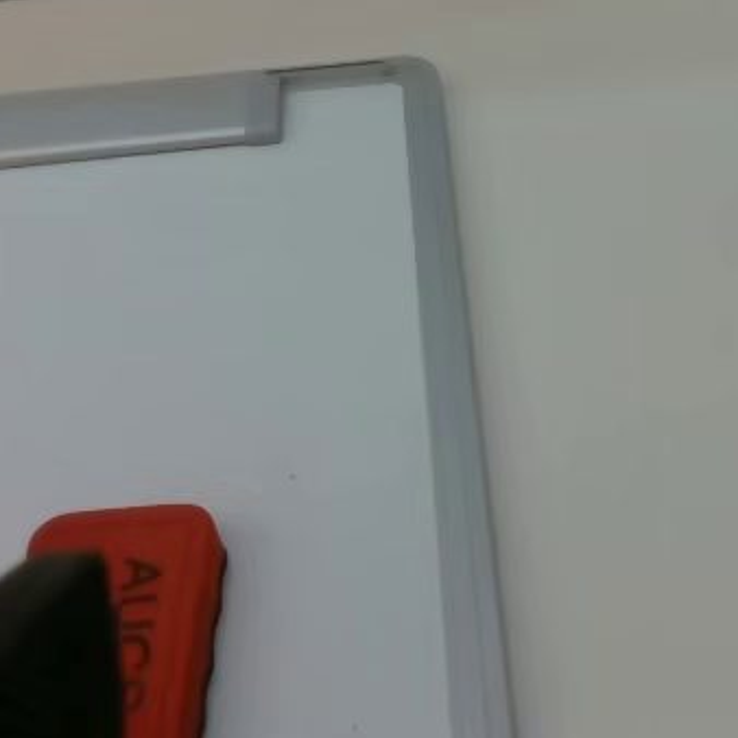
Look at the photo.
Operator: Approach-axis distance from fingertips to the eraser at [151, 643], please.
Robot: approximately 22 centimeters
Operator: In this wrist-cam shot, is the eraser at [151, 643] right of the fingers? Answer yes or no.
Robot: no
